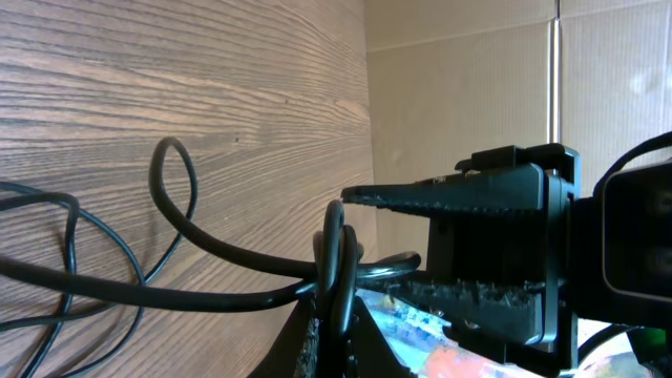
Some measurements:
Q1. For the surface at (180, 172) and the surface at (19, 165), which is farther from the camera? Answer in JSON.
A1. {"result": "surface at (180, 172)"}

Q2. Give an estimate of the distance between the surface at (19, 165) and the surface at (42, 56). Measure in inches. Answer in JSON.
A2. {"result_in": 2.7}

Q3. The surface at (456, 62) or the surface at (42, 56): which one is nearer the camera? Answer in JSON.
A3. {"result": "surface at (42, 56)"}

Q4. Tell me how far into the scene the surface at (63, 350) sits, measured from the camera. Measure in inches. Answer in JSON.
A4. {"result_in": 8.4}

